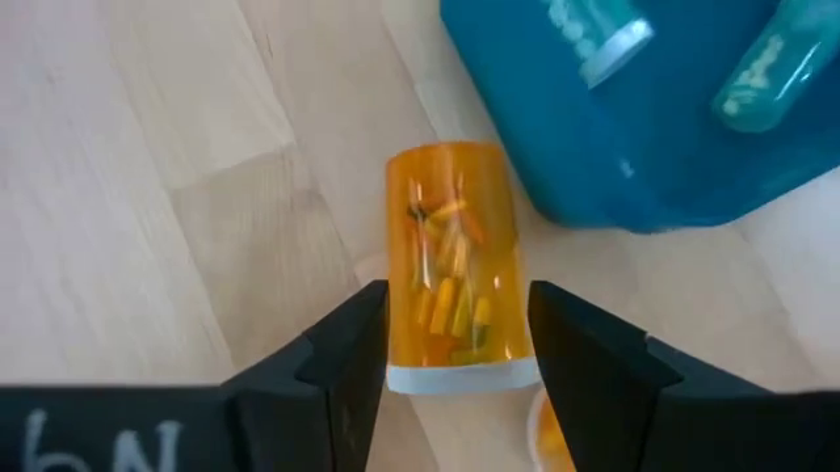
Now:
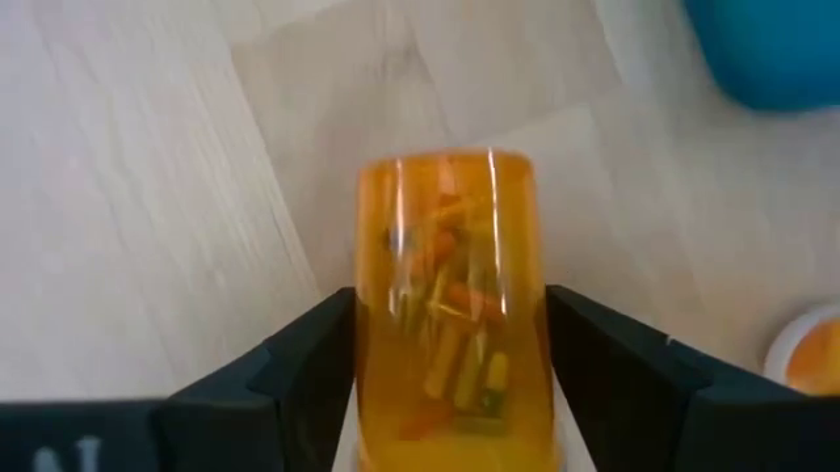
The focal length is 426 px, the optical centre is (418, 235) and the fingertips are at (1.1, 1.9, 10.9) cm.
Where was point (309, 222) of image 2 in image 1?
[232, 325]
